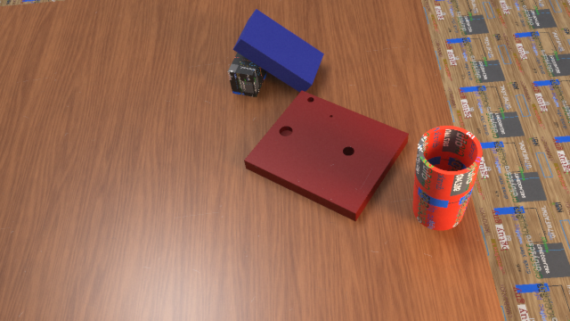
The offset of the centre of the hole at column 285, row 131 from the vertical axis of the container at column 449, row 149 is 24.1 cm.
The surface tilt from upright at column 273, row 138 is 90°.
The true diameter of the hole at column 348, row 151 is 1.6 cm.
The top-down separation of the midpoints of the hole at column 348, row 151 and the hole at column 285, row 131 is 9.8 cm.
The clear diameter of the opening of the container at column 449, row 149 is 6.3 cm.
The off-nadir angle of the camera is 38°.
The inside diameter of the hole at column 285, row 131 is 2.0 cm.
